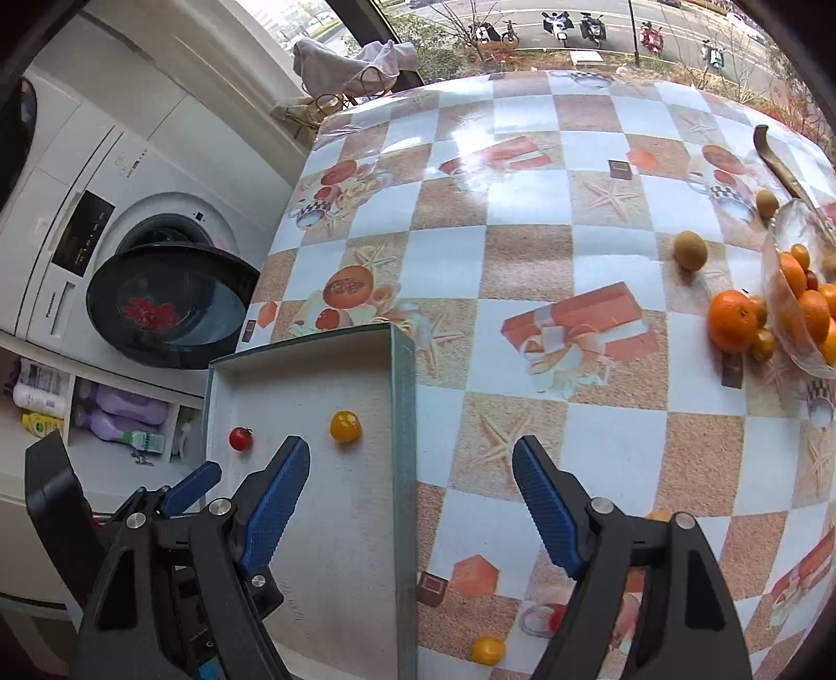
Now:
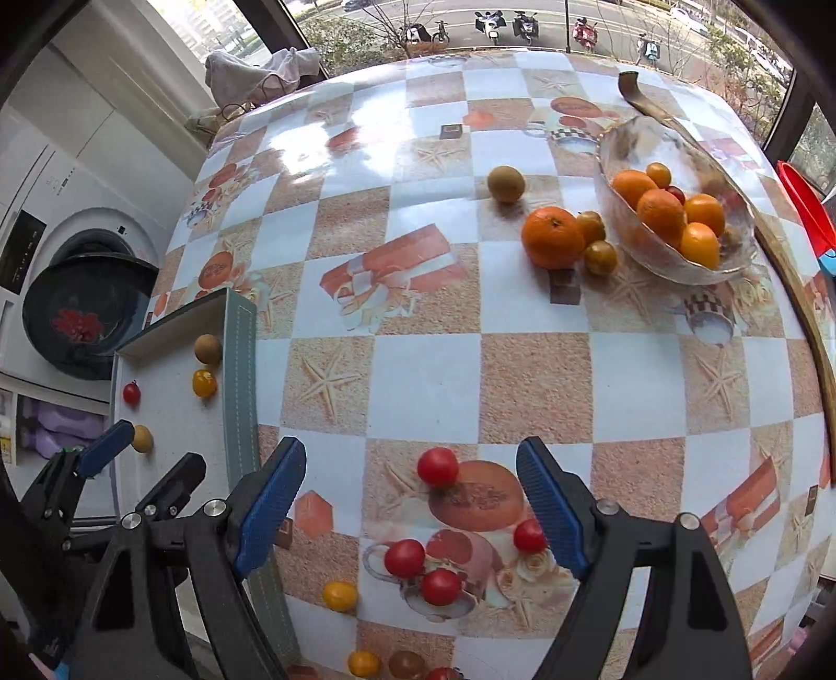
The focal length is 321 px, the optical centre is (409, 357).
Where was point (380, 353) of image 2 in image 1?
[572, 422]
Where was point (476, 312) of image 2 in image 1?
[664, 389]
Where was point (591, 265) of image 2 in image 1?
[755, 352]
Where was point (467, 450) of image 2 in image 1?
hidden
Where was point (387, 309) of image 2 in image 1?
[582, 374]
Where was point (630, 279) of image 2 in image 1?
[776, 364]
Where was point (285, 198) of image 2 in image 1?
[437, 214]
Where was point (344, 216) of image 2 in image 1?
[521, 252]
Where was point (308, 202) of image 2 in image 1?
[471, 225]
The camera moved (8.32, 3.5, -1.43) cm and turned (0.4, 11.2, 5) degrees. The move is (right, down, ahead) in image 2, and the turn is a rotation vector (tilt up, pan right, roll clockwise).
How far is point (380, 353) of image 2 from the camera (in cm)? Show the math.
Same point in image 1: (572, 422)
Lens distortion: too large to triangulate
Depth by eye ≈ 19.9 cm
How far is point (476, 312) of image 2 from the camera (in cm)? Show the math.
Same point in image 1: (664, 389)
Lens distortion: too large to triangulate
Depth by eye ≈ 18.9 cm
